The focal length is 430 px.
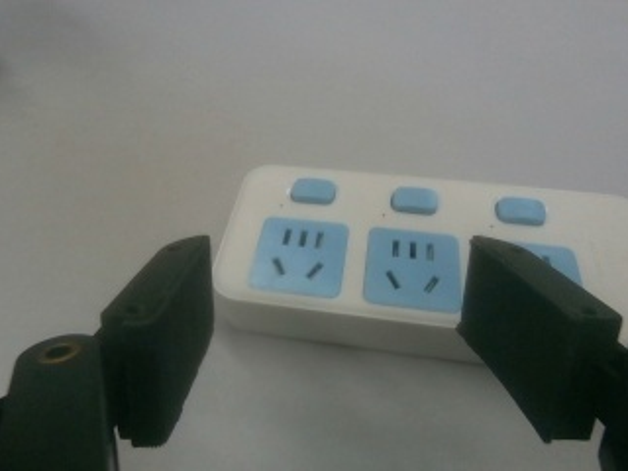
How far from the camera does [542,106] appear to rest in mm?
260

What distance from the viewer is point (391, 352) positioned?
17.0 centimetres

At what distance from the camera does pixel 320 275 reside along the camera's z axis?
15.7 cm

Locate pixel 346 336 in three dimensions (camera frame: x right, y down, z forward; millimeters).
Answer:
(12, 38, 161)

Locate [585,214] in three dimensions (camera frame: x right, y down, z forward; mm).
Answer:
(108, -8, 172)

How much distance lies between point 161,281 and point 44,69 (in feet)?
0.98

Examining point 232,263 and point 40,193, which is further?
point 40,193

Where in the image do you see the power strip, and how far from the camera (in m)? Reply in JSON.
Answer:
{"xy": [434, 244], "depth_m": 0.164}

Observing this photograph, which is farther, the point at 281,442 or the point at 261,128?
the point at 261,128

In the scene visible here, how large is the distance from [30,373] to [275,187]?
133 mm

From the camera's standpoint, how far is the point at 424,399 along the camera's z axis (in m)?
0.16

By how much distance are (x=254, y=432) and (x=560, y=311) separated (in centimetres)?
11.8

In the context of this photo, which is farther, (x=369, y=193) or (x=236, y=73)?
(x=236, y=73)

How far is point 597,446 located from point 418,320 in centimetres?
7.6

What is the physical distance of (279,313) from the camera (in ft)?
0.51

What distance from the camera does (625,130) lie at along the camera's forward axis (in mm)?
246

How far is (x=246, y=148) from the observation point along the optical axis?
0.24 metres

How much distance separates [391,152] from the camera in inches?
9.41
